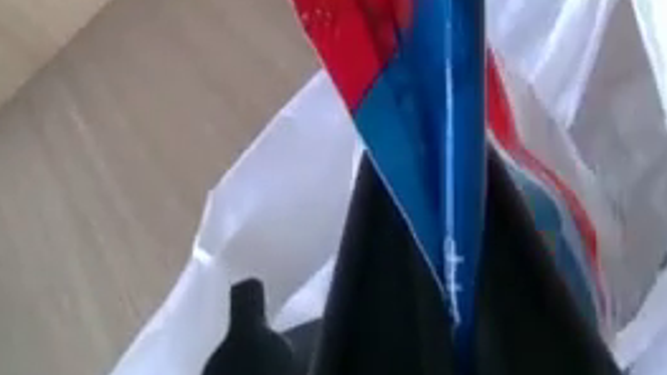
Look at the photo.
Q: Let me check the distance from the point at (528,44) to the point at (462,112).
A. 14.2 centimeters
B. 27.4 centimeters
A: B. 27.4 centimeters
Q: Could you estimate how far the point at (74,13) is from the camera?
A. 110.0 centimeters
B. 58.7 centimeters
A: B. 58.7 centimeters
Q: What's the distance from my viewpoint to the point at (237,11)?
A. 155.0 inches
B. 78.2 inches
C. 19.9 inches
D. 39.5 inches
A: C. 19.9 inches
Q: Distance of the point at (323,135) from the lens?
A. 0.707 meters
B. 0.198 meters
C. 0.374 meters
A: C. 0.374 meters
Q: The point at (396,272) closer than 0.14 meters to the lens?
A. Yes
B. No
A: A. Yes
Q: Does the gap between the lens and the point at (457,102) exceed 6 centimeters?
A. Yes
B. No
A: A. Yes
